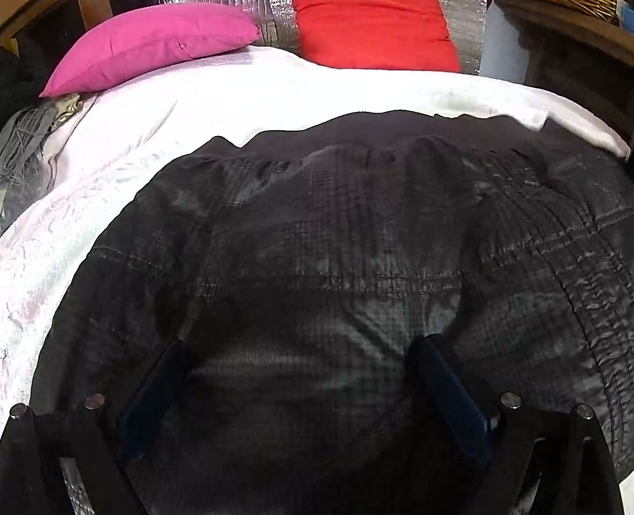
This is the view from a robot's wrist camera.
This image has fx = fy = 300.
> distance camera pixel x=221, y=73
About 384 mm.
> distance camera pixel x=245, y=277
About 129 mm.
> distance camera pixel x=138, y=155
About 363 mm.
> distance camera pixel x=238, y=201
About 168 mm.
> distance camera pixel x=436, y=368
About 89 mm.
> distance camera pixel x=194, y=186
About 179 mm.
